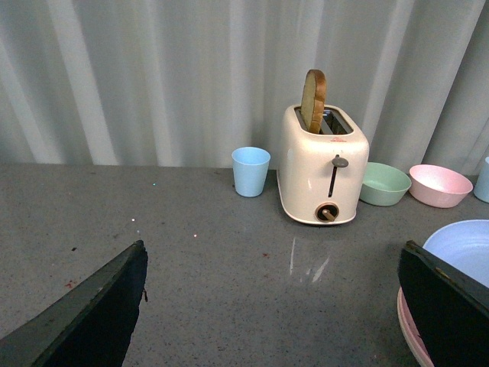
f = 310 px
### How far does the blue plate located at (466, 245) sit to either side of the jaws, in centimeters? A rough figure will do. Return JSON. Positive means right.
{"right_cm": 29}

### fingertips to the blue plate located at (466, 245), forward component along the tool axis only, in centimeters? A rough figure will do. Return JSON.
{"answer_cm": 24}

